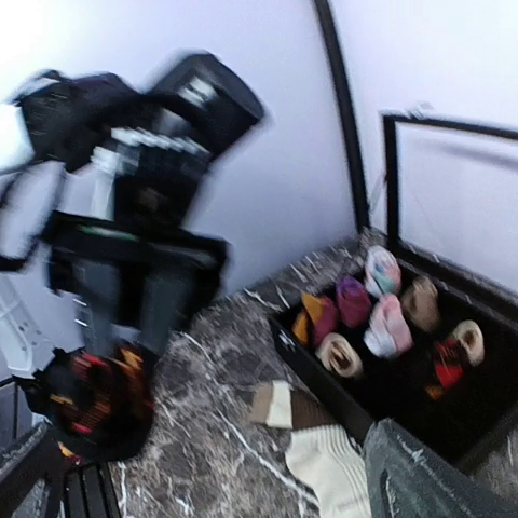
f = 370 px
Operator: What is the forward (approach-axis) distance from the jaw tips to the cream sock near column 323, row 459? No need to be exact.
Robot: About 18 cm.
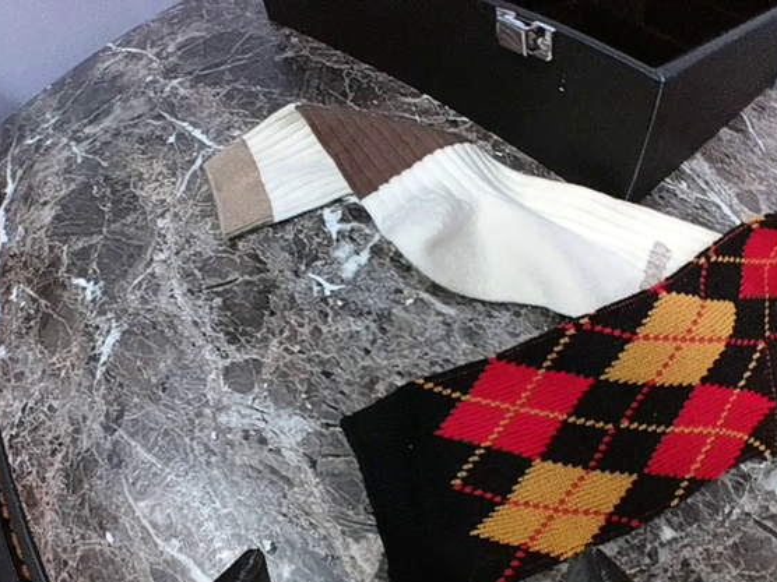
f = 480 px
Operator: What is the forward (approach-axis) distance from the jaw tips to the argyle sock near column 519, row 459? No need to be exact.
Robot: About 6 cm.
